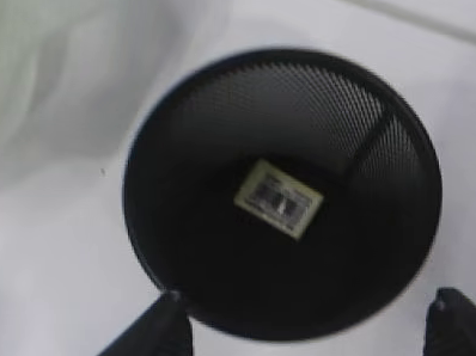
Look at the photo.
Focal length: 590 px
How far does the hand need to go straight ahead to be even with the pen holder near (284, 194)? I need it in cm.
12.1 cm.
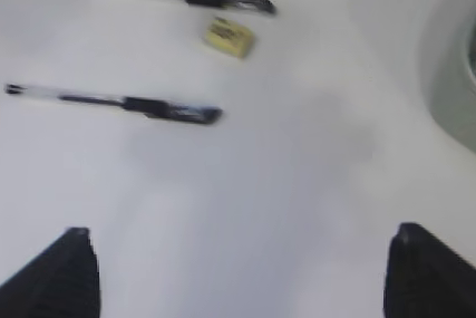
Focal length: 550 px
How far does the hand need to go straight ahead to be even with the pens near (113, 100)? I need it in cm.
26.9 cm.
